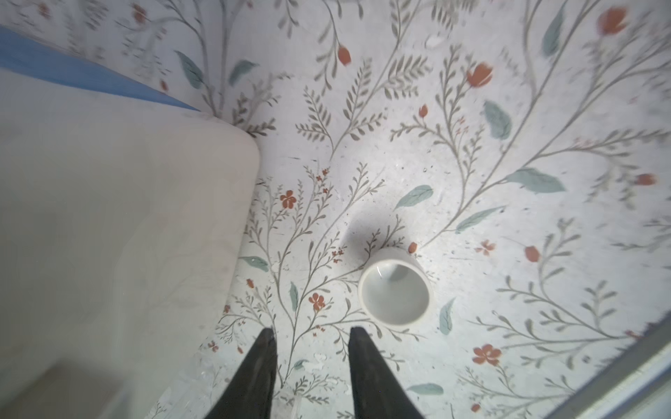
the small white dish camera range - 181 mm
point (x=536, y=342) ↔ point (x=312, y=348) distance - 172 mm
